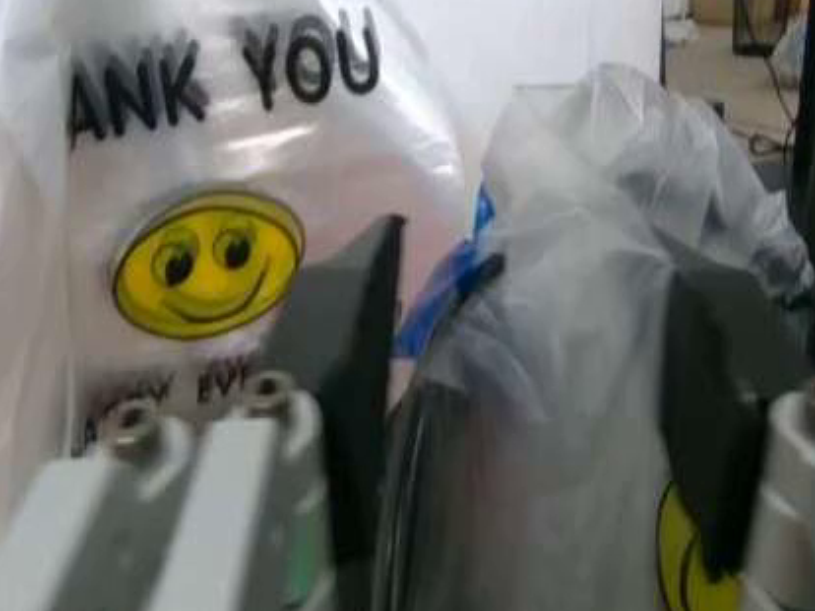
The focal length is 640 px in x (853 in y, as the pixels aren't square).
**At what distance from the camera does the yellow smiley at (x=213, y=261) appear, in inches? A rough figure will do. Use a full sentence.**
The yellow smiley at (x=213, y=261) appears at a camera distance of 15 inches.

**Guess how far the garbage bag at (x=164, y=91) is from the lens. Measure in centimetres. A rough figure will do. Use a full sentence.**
Along the camera's viewing axis, the garbage bag at (x=164, y=91) is 37 centimetres out.

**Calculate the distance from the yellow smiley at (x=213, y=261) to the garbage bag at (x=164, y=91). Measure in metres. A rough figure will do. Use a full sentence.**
The yellow smiley at (x=213, y=261) and the garbage bag at (x=164, y=91) sit about 0.08 metres from each other.

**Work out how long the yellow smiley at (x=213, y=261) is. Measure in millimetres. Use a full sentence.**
The maximum extent of the yellow smiley at (x=213, y=261) is roughly 103 millimetres.

